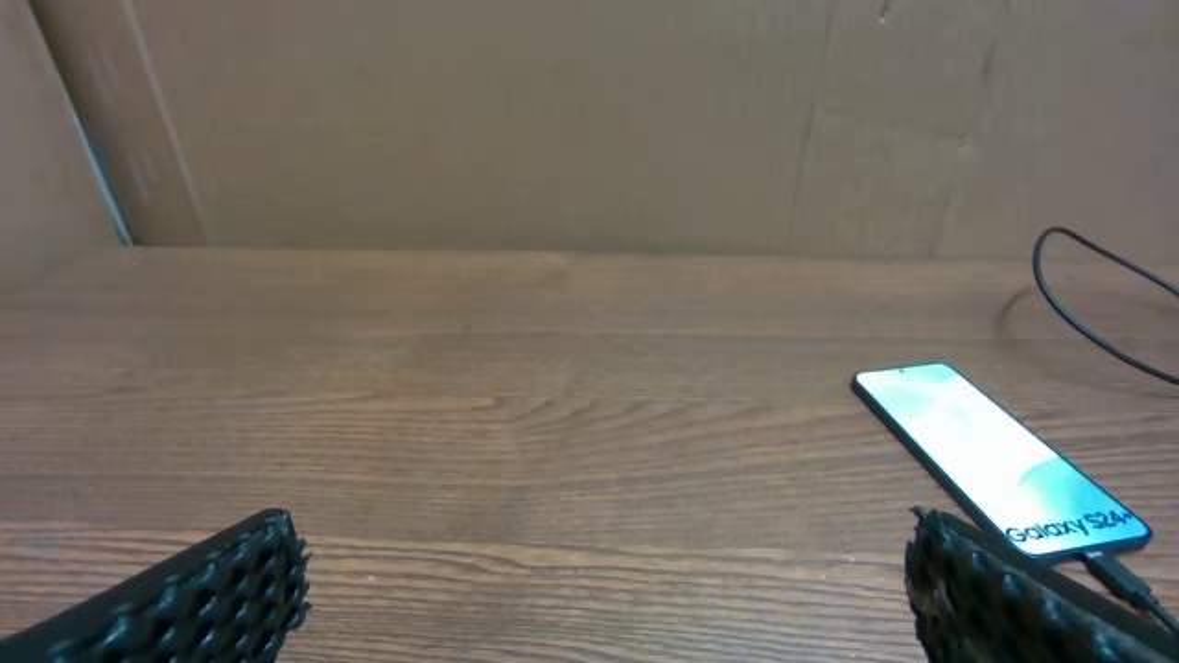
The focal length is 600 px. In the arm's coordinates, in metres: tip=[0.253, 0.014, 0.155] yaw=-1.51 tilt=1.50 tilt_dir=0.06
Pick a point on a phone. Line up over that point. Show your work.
Phone: pixel (1014, 481)
Where the gripper would land: below the image
Error right in the image ≈ 0.233 m
Error up in the image ≈ 0.175 m
Image right, in the arm's axes = (cos(yaw), sin(yaw)) = (cos(-1.51), sin(-1.51)) = (0.061, -0.998)
Image up, in the arm's axes = (-sin(yaw), cos(yaw)) = (0.998, 0.061)
Move = error right * image right + error up * image up = 0.233 * (0.061, -0.998) + 0.175 * (0.998, 0.061) = (0.189, -0.222) m
Goal = tip + move = (0.253, 0.014) + (0.189, -0.222) = (0.442, -0.208) m
Length of the move = sqrt(0.189^2 + (-0.222)^2) = 0.292 m
Lined up already (within 0.02 m)? 0.292 >= 0.02, so no
